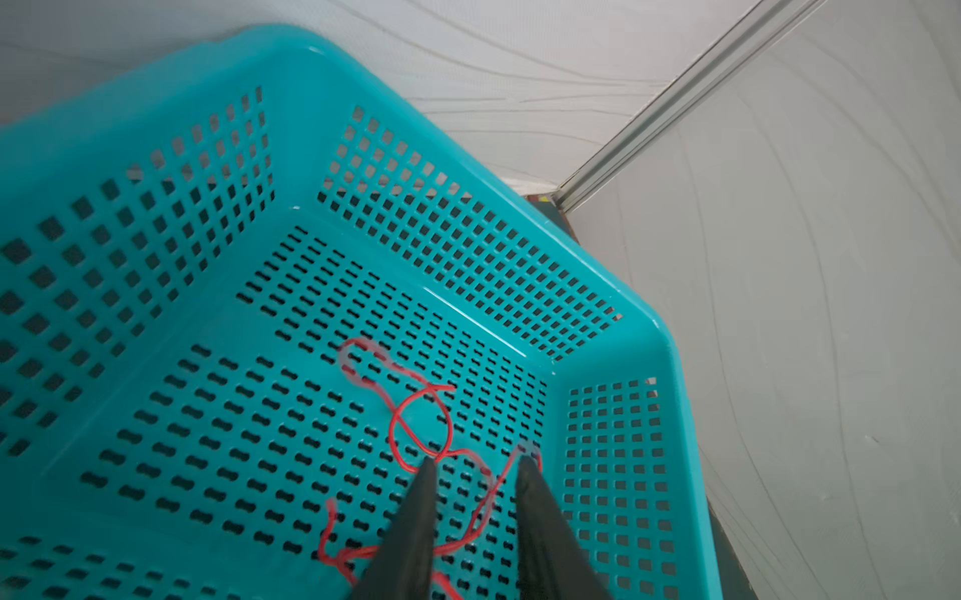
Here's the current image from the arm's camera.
[INFO] sideways move to the teal basket near [671, 364]: Right: 15.7 centimetres.
